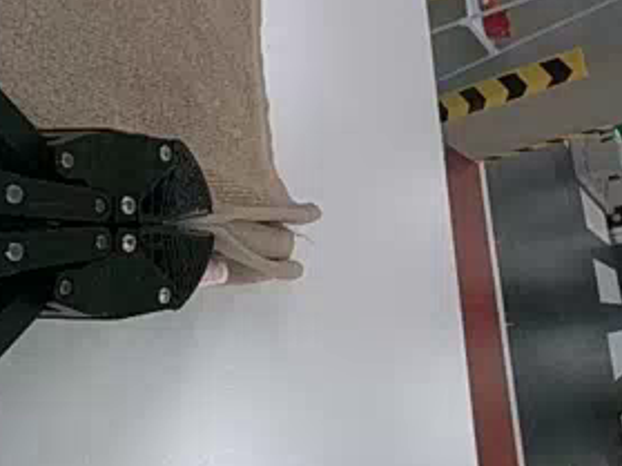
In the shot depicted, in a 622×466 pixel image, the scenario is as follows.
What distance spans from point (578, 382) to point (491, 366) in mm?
2005

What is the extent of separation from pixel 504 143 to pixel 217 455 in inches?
105.49

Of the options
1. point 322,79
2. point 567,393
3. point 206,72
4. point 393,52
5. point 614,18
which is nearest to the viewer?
point 206,72

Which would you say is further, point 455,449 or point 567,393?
point 567,393

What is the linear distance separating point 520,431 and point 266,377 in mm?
3072

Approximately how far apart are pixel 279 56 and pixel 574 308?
15.979ft

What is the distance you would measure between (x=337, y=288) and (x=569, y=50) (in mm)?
2018

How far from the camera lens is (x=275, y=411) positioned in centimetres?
26.1

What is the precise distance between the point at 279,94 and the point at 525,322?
11.152 ft

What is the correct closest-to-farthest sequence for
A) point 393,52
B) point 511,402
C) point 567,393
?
point 393,52
point 511,402
point 567,393

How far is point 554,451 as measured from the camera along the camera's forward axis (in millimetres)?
3213

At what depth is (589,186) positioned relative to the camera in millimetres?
6397

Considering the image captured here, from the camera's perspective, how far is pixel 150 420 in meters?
0.215

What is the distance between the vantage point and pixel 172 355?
0.746 feet

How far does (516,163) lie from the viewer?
12.354 feet

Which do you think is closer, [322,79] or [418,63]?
[322,79]

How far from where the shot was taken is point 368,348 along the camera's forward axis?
0.331 metres

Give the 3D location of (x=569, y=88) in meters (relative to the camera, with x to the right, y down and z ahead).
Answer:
(1.143, -0.643, 1.992)

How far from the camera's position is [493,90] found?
2069mm

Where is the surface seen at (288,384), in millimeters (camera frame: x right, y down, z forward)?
(-11, 83, 272)

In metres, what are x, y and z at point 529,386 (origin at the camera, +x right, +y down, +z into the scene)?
(1.465, 1.036, 3.100)

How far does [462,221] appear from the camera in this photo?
2693 millimetres

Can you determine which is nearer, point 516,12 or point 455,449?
point 455,449
